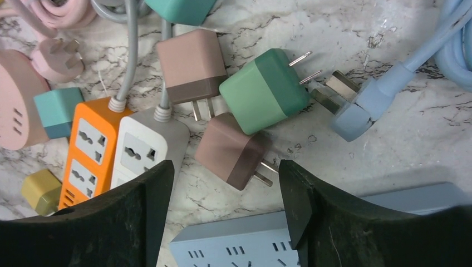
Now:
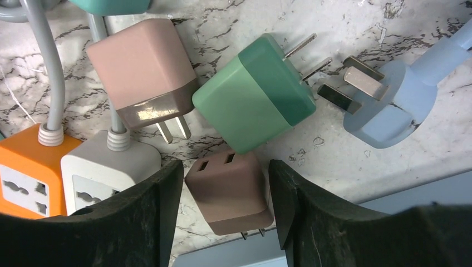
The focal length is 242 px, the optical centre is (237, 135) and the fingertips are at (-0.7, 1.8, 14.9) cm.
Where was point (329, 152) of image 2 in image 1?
[320, 150]
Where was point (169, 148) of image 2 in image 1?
[197, 129]
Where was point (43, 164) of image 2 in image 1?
[108, 122]
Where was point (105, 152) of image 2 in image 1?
[152, 120]
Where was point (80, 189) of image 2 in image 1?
[128, 145]
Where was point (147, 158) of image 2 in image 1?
[179, 133]
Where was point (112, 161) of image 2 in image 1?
[156, 127]
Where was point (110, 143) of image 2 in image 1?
[156, 115]
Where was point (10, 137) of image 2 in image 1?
[89, 101]
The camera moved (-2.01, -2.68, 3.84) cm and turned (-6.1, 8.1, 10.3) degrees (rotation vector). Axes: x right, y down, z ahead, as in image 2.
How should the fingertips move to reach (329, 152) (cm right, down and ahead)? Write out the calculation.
Match in image 1: (320, 150)
Lens distortion: small
Corrected for the turn = (320, 150) rotated by (6.1, -8.1, -10.3) degrees = (283, 113)
Disparity in x = 283 - 329 = -46 px
Pixels from centre = 283 - 237 = 46 px
Depth = (focal length · move right - pixels from centre · move ahead) / disparity = (242 · (-2.01) - 46 · 3.84) / (-46) = (-486.42 - 176.64) / (-46) = -663.06 / (-46) = 14.4 cm
Right of the camera = (x - centre x) · depth / focal length = (329 - 237) · 14.4 / 242 = 5.5 cm
Down from the camera = (y - centre y) · depth / focal length = (152 - 135) · 14.4 / 242 = 1.0 cm
From the fingertips = (right, down, depth) - fingertips = (5.5, 1.0, 14.4) - (-0.7, 1.8, 14.9) = (6.2, -0.8, -0.5) cm
Between the fingers? no
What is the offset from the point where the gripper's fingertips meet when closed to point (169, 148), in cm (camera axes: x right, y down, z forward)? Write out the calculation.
Match in image 1: (197, 129)
Lens distortion: small
Corrected for the turn = (197, 129) rotated by (6.1, -8.1, -10.3) degrees = (158, 113)
Disparity in y = 113 - 148 = -35 px
Pixels from centre = 113 - 135 = -22 px
Depth = (focal length · move down - pixels from centre · move ahead) / disparity = (242 · (-2.68) - (-22) · 3.84) / (-35) = (-648.56 - (-84.48)) / (-35) = -564.08 / (-35) = 16.1 cm
Right of the camera = (x - centre x) · depth / focal length = (169 - 237) · 16.1 / 242 = -4.5 cm
Down from the camera = (y - centre y) · depth / focal length = (148 - 135) · 16.1 / 242 = 0.9 cm
From the fingertips = (right, down, depth) - fingertips = (-4.5, 0.9, 16.1) - (-0.7, 1.8, 14.9) = (-3.8, -0.9, 1.2) cm
Between the fingers? no
